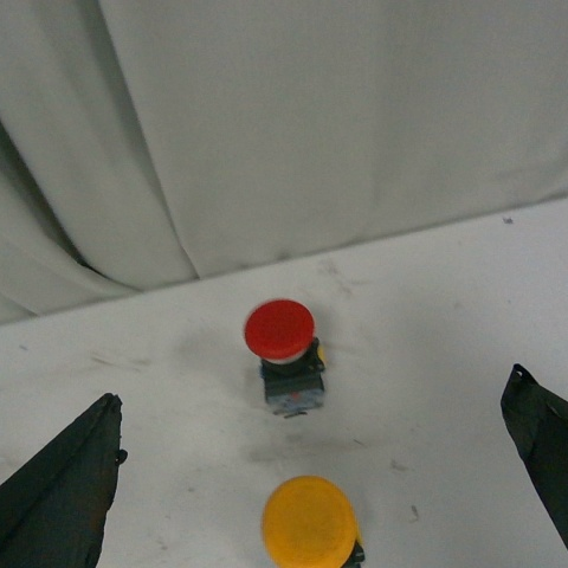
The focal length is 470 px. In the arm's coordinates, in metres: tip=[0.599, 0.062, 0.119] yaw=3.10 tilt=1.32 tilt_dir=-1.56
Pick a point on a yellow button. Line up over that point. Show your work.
Yellow button: at (310, 518)
Going straight down, the gripper lands at: (335, 552)
Offset right in the image ≈ -0.009 m
Offset up in the image ≈ 0.013 m
Image right, in the arm's axes = (cos(yaw), sin(yaw)) = (cos(3.10), sin(3.10)) = (-0.999, 0.042)
Image up, in the arm's axes = (-sin(yaw), cos(yaw)) = (-0.042, -0.999)
Move = offset right × image right + offset up × image up = -0.009 × (-0.999, 0.042) + 0.013 × (-0.042, -0.999) = (0.008, -0.013) m
Goal = tip + move = (0.599, 0.062) + (0.008, -0.013) = (0.607, 0.049) m
Distance to move = √(0.008² + (-0.013)²) = 0.015 m
Lined up before the move (within 0.02 m)? 0.015 < 0.02, so yes
